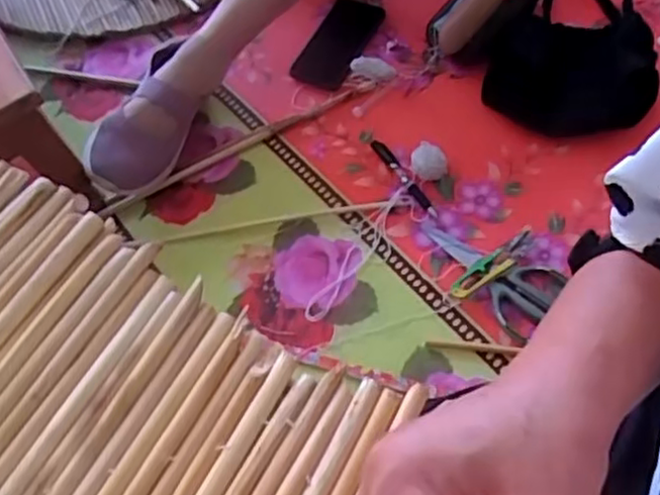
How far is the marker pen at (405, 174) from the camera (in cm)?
88.5
